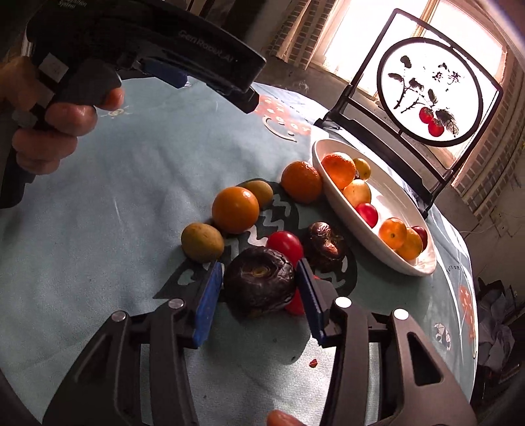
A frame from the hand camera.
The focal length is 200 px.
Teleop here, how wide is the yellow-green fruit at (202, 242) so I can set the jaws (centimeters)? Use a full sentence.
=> To fit around the yellow-green fruit at (202, 242), the fingers should spread 3.0 cm.
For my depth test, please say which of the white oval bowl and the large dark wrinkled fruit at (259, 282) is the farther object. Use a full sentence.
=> Of the pair the white oval bowl and the large dark wrinkled fruit at (259, 282), the one farther out is the white oval bowl.
